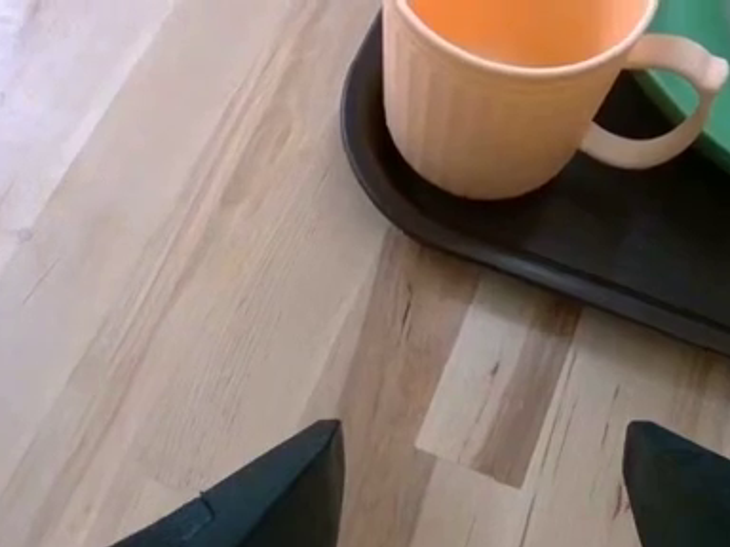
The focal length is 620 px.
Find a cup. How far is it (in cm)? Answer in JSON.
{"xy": [502, 67], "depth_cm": 17.7}
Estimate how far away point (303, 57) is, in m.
0.280
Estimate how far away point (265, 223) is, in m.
0.257
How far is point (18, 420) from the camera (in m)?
0.229
